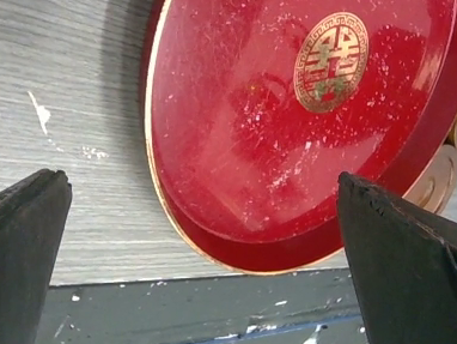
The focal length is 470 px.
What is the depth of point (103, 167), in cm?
25.4
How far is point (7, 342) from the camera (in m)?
0.105
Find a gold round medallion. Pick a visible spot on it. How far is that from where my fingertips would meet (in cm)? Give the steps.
Where the fingertips would meet: pixel (199, 180), depth ~ 14.9 cm
Gold round medallion: pixel (333, 56), depth ~ 31.6 cm
Forward = object depth - fingertip depth = 31.6 - 14.9 = 16.7 cm
Right of the fingertips ~ 8.6 cm
Down from the fingertips ~ -6.2 cm
Distance = sqrt(forward**2 + right**2 + down**2) = sqrt(16.7**2 + 8.6**2 + (-6.2)**2) = 19.8 cm
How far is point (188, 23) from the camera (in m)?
0.245
